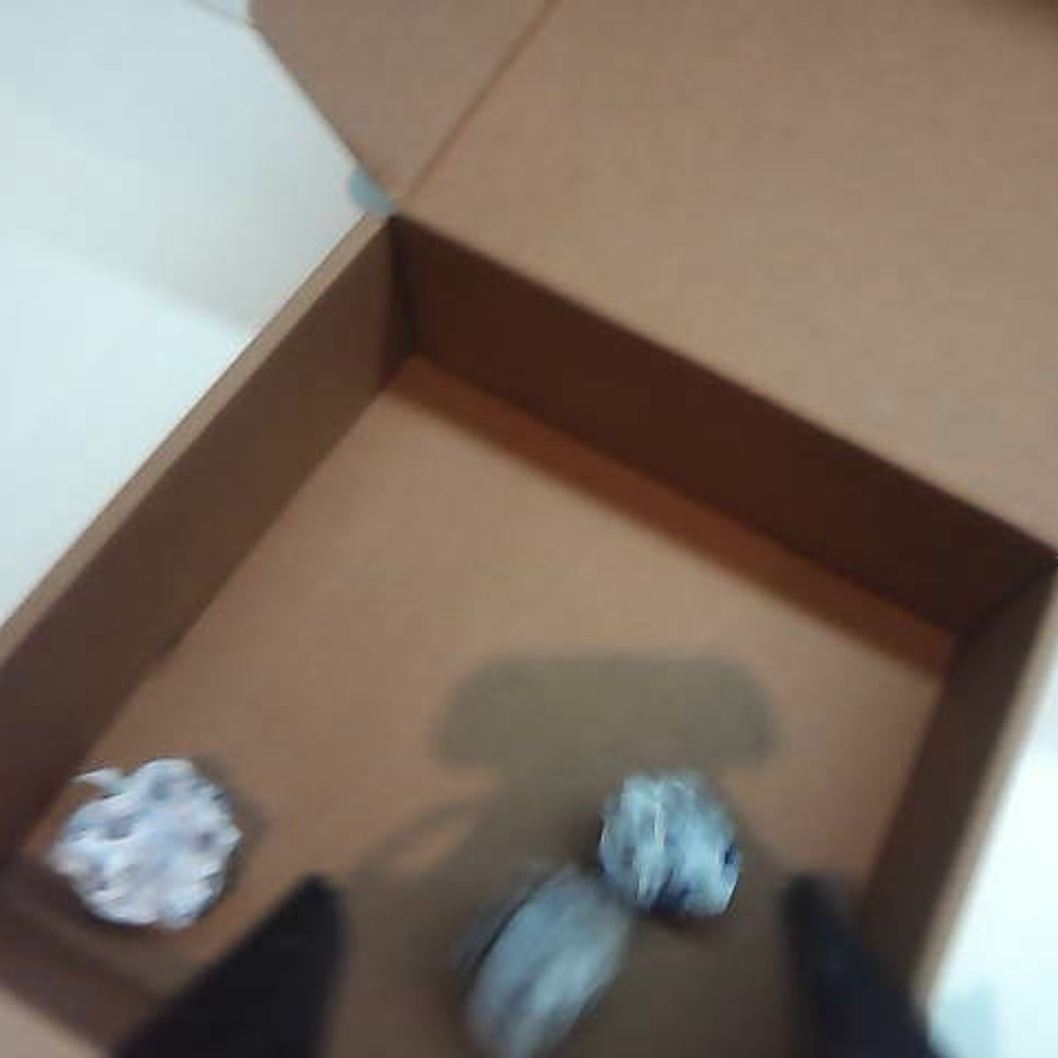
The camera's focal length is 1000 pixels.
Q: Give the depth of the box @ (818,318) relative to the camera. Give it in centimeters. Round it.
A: 26 cm
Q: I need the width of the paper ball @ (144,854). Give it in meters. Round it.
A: 0.04 m
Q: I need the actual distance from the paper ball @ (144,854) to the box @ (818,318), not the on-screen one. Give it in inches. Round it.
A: 8 in
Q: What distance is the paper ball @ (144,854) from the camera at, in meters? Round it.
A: 0.22 m
